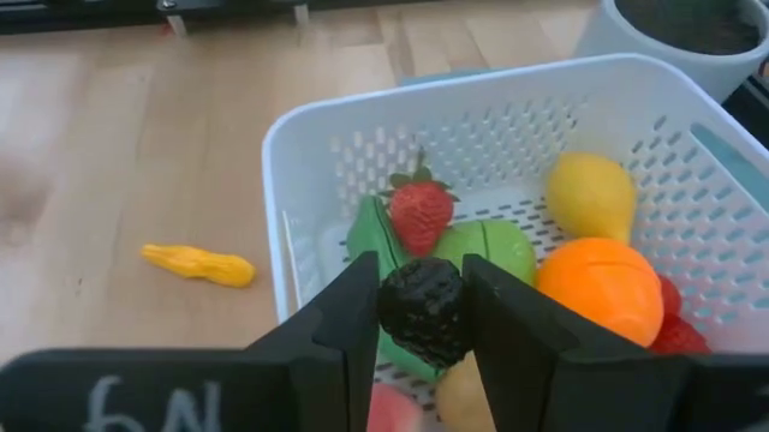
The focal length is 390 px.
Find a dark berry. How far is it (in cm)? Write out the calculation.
Pixel: (423, 309)
Edge pixels: (416, 259), (430, 365)
Span in the image = sqrt((430 - 416)^2 + (365 - 259)^2) = 107 px
Real span: about 2.6 cm
Distance from the camera = focal length * real span / span in the image = 390 * 2.6 / 107 = 9.5 cm
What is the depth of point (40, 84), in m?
0.304
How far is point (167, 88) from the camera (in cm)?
30.3
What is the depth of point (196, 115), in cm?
28.7
